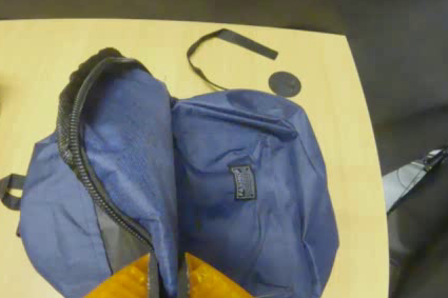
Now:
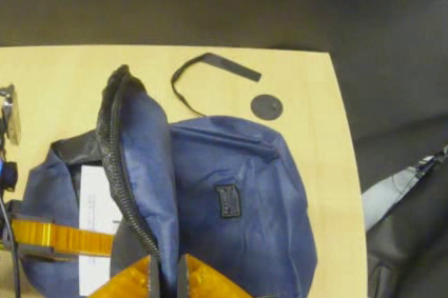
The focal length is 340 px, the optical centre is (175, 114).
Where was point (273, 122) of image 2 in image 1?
[293, 99]
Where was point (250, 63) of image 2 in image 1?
[266, 41]
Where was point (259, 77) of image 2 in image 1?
[276, 55]
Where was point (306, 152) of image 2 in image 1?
[325, 132]
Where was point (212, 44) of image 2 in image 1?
[227, 21]
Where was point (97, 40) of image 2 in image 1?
[109, 13]
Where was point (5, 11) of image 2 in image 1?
out of view
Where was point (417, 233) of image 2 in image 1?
[424, 226]
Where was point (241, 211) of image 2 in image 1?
[257, 193]
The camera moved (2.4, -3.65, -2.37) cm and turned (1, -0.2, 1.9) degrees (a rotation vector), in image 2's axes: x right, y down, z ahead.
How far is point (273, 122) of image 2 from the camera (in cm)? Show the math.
In image 1: (293, 99)
Lens distortion: too large to triangulate
Depth by eye: about 55.2 cm
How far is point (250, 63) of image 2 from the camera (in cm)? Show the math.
In image 1: (266, 41)
Lens distortion: too large to triangulate
Depth by eye: about 63.2 cm
